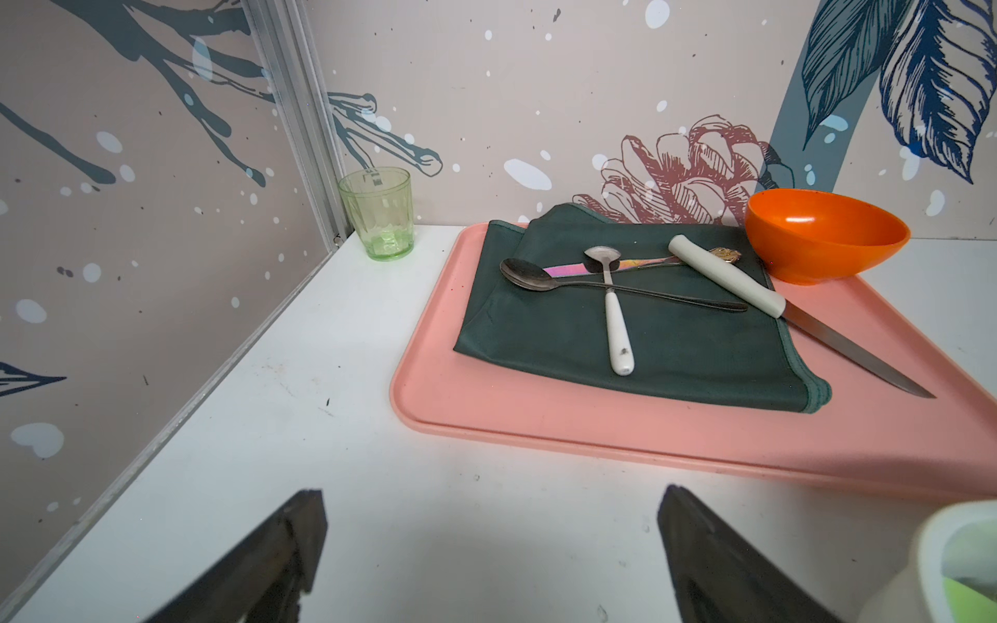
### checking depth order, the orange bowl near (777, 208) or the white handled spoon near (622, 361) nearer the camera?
white handled spoon

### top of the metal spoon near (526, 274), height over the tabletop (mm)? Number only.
24

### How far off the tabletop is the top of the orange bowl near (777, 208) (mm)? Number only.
55

